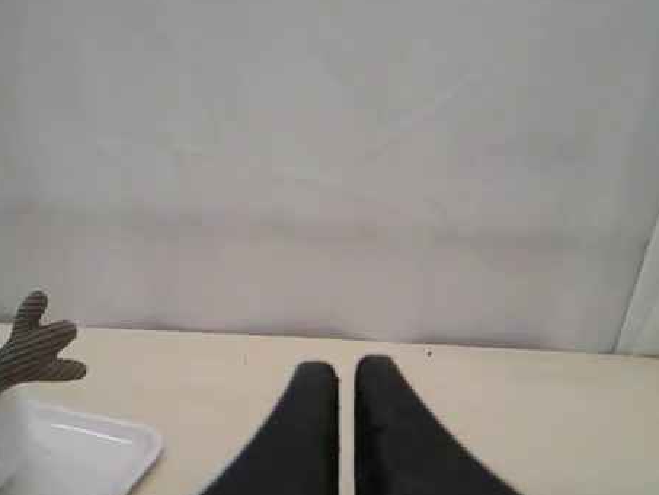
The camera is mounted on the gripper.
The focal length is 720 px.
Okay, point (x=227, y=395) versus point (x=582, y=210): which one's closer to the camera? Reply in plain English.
Point (x=227, y=395).
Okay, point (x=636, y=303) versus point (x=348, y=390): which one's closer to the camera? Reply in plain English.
Point (x=348, y=390).
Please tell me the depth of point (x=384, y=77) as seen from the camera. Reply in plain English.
It's roughly 65.8 centimeters from the lens.
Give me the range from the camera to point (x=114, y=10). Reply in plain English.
It's about 62.6 centimeters away.
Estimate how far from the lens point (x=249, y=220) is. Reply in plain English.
Its depth is about 70.7 centimeters.
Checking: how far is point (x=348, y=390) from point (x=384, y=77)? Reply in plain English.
Close to 28.7 centimeters.
